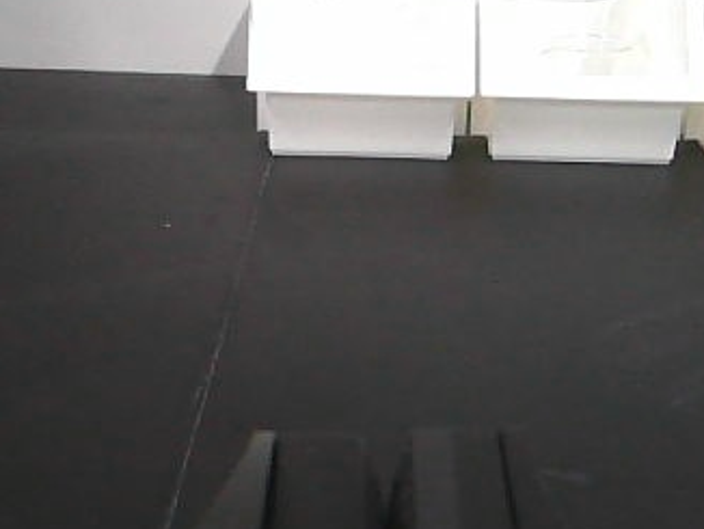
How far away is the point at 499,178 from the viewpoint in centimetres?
70.0

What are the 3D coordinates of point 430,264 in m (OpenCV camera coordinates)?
(0.043, 0.000, 0.581)

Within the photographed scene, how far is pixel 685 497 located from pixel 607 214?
0.898ft

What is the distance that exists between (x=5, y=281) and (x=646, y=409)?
322 mm

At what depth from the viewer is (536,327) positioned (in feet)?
1.70

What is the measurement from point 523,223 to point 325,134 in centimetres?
16.6

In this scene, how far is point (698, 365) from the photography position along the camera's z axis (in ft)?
1.60

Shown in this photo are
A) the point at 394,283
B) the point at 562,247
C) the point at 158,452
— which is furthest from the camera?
the point at 562,247

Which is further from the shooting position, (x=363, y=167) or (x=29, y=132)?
(x=29, y=132)

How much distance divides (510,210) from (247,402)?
0.851ft

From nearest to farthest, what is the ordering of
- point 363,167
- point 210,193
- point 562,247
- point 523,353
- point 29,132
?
point 523,353 < point 562,247 < point 210,193 < point 363,167 < point 29,132

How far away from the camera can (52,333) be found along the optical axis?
1.657 ft

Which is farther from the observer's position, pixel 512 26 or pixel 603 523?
pixel 512 26

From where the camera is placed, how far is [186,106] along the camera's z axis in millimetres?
827

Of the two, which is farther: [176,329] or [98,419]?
[176,329]

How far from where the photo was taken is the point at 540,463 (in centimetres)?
41.8

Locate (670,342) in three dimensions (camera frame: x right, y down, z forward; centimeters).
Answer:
(15.2, 3.7, 50.7)

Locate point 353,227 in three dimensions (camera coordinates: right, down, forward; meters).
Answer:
(0.000, -0.021, 0.622)

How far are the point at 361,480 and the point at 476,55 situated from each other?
0.63 metres

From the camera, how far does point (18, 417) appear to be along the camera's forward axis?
0.44 meters

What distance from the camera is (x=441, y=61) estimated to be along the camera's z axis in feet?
2.31

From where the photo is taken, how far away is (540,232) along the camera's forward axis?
2.046 ft

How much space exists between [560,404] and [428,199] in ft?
0.77
